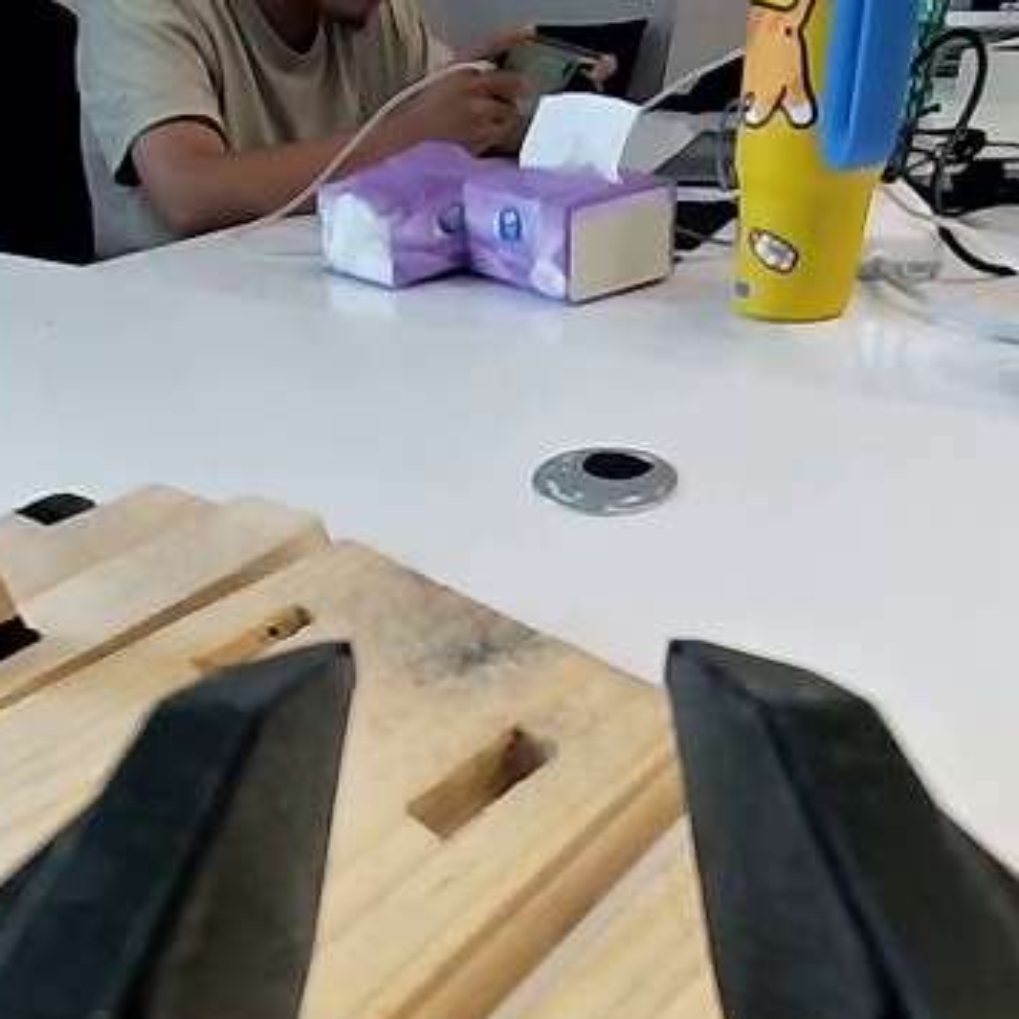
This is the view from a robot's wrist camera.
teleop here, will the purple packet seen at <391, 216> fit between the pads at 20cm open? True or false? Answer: true
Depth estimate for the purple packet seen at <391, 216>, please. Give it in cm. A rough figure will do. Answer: 61cm
